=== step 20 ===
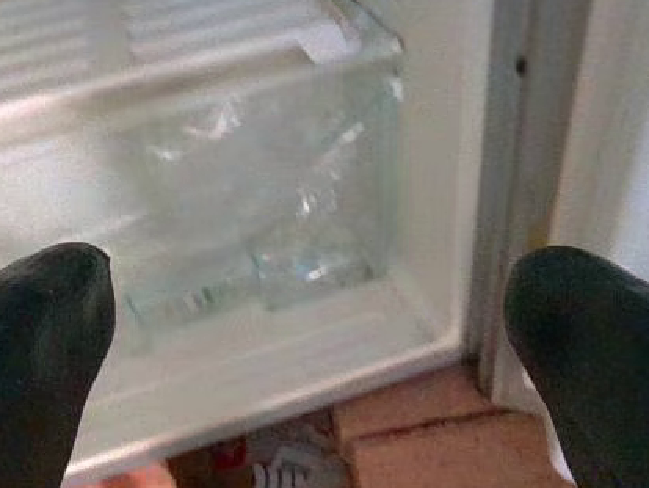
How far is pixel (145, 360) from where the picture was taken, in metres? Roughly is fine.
0.52m
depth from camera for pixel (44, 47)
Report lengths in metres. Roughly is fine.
0.42m
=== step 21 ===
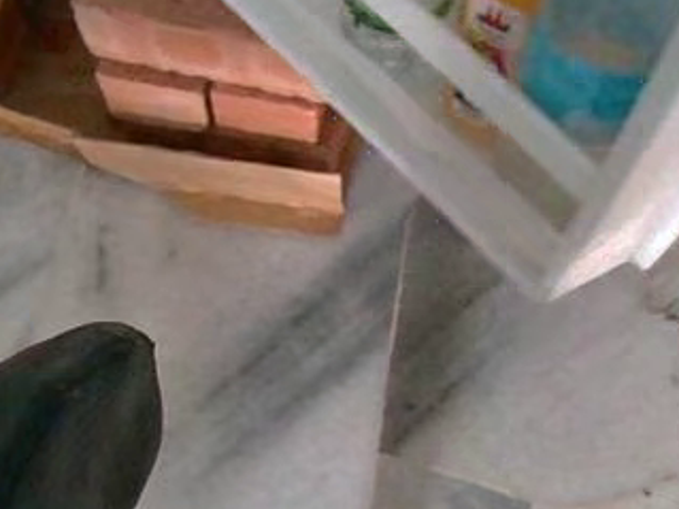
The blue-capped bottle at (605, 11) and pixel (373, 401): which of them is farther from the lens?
pixel (373, 401)
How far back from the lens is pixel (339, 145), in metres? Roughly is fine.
0.77m
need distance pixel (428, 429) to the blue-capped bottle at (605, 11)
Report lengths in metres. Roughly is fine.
0.45m
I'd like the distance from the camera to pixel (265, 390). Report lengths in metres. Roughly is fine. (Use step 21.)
0.74m
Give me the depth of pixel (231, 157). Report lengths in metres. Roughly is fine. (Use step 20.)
0.44m
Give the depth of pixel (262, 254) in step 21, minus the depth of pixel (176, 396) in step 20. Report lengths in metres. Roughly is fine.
0.30m
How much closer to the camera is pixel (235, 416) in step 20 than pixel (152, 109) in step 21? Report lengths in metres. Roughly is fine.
0.27m
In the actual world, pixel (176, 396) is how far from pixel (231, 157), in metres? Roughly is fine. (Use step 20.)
0.19m
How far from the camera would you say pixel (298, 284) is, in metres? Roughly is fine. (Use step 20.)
0.54m
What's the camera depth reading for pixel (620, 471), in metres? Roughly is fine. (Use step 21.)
0.71m
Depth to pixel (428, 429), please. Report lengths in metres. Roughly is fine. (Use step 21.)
0.72m
